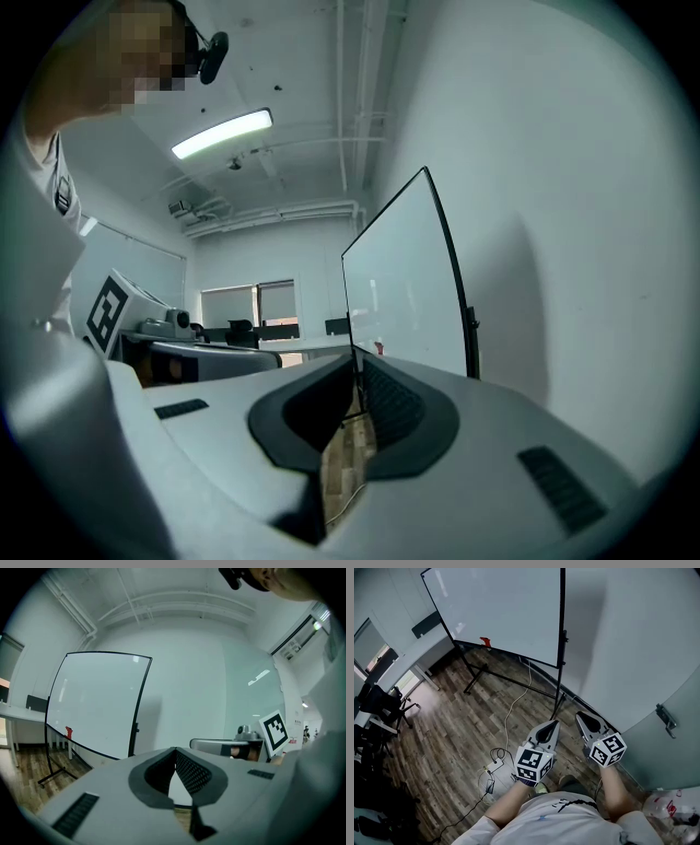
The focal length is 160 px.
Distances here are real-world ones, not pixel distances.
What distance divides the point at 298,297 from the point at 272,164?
223.7cm

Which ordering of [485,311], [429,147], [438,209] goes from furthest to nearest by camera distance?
1. [429,147]
2. [485,311]
3. [438,209]

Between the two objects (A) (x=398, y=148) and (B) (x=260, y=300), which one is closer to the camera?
(A) (x=398, y=148)

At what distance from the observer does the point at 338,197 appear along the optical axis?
2807 mm

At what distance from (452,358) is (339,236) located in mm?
2603

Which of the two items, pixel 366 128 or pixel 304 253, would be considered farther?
pixel 304 253

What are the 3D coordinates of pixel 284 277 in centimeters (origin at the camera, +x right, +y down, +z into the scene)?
(-117.0, 2.6, 267.5)

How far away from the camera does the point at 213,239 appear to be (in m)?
2.736

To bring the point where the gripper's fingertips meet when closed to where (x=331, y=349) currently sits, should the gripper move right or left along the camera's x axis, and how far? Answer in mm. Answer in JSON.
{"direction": "left", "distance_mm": 291}

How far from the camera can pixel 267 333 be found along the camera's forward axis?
8.001 ft

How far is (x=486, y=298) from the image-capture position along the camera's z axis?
2.419ft

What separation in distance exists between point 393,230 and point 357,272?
0.533 m

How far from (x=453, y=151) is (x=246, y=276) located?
326.4 cm

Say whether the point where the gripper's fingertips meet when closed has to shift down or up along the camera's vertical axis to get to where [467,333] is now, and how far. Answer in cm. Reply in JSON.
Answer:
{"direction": "down", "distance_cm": 13.1}

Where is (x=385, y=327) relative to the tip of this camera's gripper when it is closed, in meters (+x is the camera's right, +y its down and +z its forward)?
(0.195, 0.255, 0.837)

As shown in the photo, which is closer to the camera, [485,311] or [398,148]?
[485,311]

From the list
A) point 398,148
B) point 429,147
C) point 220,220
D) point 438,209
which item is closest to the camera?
point 438,209

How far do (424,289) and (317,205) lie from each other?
91.92 inches

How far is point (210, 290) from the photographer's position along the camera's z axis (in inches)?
101.93

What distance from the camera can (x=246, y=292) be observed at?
2.691 metres

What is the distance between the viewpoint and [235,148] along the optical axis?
1812mm

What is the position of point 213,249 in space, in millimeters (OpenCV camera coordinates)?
(-2841, -520, 2705)

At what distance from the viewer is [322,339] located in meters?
2.286

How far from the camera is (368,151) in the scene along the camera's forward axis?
90.73 inches

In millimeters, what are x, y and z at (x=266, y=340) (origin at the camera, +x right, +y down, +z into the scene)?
(-1425, 1059, 2399)

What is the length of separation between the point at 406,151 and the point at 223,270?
3479 mm

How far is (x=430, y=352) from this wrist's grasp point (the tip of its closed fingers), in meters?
0.659
